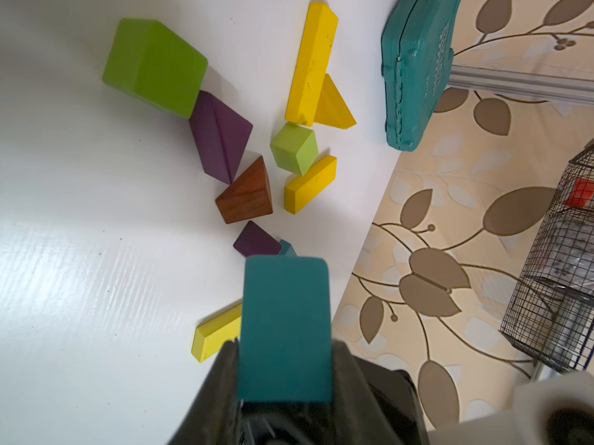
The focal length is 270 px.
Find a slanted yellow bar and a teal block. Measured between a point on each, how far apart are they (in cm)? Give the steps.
Slanted yellow bar: pixel (305, 186), depth ≈ 29.5 cm
Teal block: pixel (284, 353), depth ≈ 8.1 cm
Offset in the image plane ≈ 6.3 cm
Depth offset = 29.5 − 8.1 = 21.4 cm
Total distance = √(offset in the image plane² + depth offset²) = √(6.3² + 21.4²) = 22.3 cm
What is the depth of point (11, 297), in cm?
12.7
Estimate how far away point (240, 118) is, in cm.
16.7
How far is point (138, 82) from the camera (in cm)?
11.4
